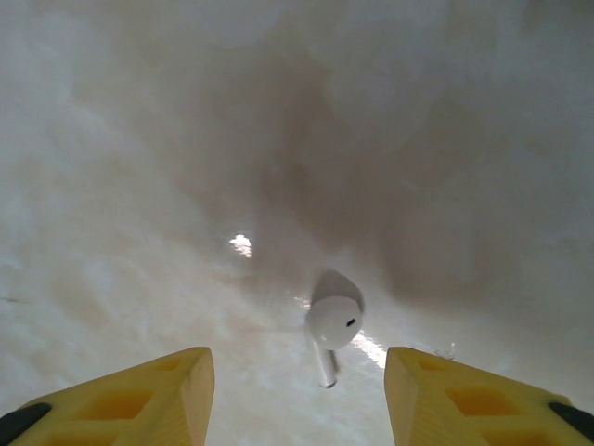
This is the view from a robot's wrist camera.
Depth check: is the spot at (398, 20) in front of the spot at (422, 347) from the camera's point of view? True or false? Answer: true
what is distance of the spot at (236, 54) to the camera
Roughly is fine. Answer: 10 cm
Where along the depth axis is the spot at (494, 284), counting from the camera? Roughly is fine. Answer: 10 cm
The spot at (29, 121): more than 25 cm from the lens or not? True or false? Answer: false
What depth would a depth sensor at the camera report for the spot at (492, 222)? Roughly is fine. Answer: 10 cm
Camera distance of the spot at (443, 204)? Roughly is fine. Answer: 10 cm
